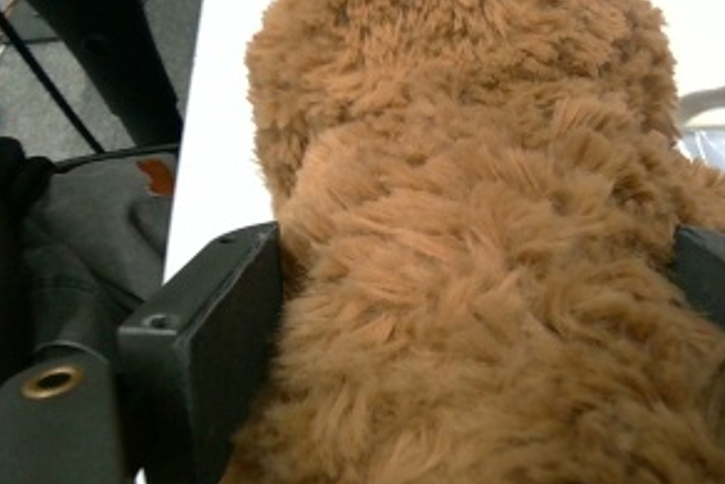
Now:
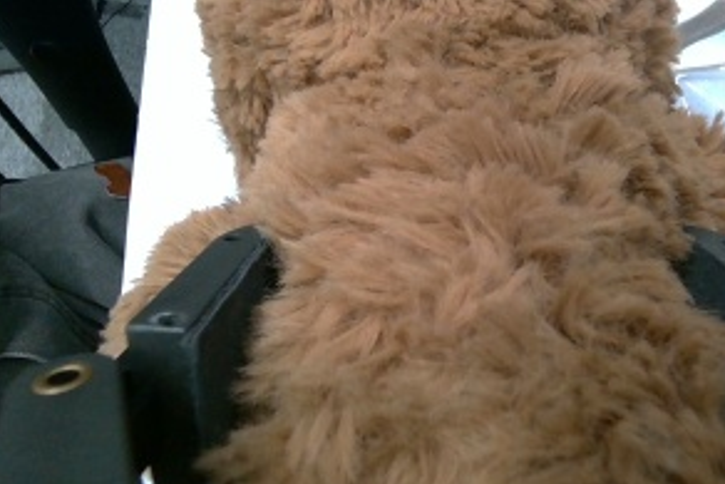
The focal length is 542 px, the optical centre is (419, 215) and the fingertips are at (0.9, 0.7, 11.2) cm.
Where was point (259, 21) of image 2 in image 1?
[300, 68]
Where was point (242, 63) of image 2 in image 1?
[283, 106]
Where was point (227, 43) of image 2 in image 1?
[271, 89]
